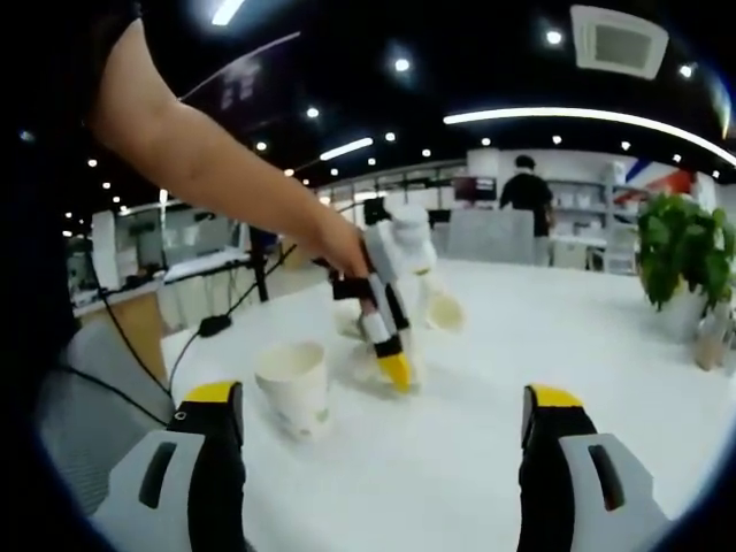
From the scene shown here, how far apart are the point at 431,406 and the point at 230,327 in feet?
1.627

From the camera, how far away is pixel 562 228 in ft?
12.242

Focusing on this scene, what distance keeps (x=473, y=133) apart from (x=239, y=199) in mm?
5551

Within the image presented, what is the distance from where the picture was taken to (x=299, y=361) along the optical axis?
0.234 m

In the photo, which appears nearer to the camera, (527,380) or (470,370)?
(527,380)

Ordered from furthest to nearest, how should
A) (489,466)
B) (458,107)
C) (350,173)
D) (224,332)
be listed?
(350,173) → (458,107) → (224,332) → (489,466)

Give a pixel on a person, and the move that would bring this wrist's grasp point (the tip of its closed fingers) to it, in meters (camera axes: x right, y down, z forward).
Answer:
[529,189], offset (1.427, -0.931, 1.786)

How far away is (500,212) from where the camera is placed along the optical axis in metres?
1.073

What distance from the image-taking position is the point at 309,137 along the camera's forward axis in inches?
160.21

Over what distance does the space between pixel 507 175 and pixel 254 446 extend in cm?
555.0

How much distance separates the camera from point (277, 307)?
64.4 cm

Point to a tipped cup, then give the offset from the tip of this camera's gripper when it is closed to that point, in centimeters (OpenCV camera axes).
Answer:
(443,312), offset (10.8, 0.5, 31.9)

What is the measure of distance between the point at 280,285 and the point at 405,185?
12.307 ft

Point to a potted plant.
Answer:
[679, 247]

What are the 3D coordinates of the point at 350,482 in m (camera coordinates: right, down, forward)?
(-0.026, 0.178, 0.159)

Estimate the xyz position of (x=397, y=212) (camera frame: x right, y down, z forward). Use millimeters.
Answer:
(18, -70, 245)

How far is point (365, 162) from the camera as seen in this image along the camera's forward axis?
18.403 ft

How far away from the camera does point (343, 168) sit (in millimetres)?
5611

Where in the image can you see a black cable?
[213,326]

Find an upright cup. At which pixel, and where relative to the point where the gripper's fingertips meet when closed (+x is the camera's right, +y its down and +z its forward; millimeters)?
(293, 385), offset (-82, 31, 51)

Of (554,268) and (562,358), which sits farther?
(554,268)

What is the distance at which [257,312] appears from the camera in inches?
24.00
